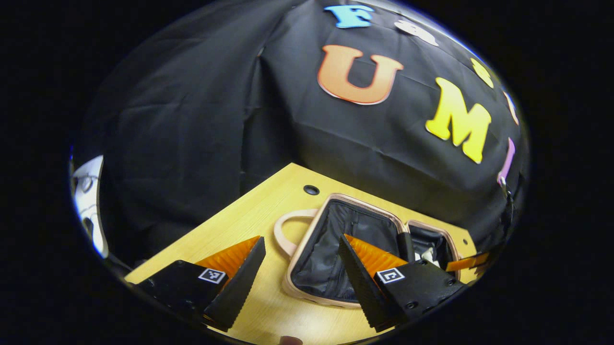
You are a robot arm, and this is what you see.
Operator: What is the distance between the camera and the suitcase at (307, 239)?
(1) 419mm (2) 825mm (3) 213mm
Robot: 3
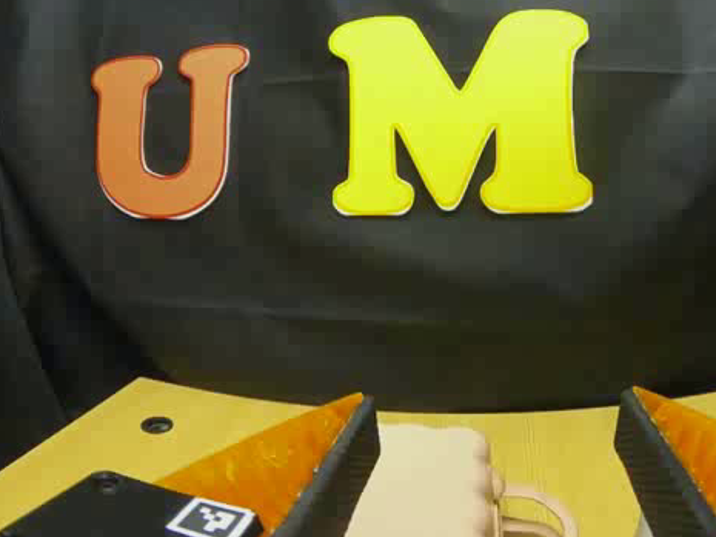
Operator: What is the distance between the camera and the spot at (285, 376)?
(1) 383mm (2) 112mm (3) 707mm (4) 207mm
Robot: 3
